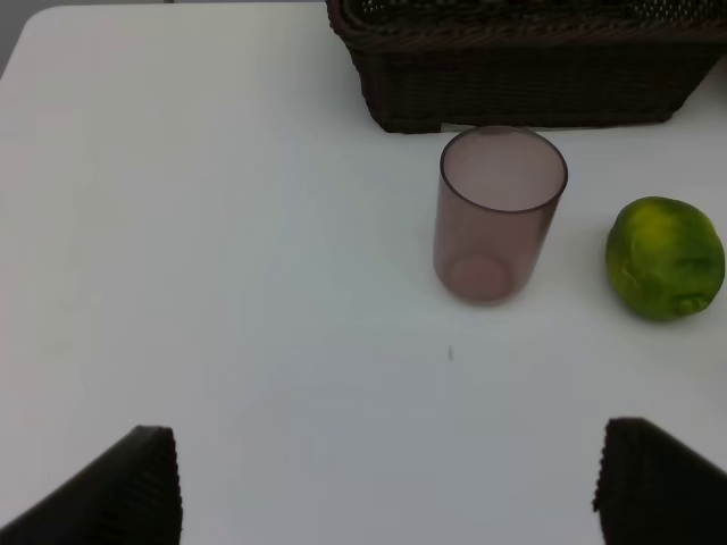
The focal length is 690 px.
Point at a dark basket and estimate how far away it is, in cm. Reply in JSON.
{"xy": [531, 63], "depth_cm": 46.7}
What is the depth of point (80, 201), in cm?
48.7
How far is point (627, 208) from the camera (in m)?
0.435
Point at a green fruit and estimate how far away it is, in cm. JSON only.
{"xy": [665, 252], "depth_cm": 39.9}
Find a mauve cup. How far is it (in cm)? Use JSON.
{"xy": [503, 181], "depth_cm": 39.4}
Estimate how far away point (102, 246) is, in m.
0.463
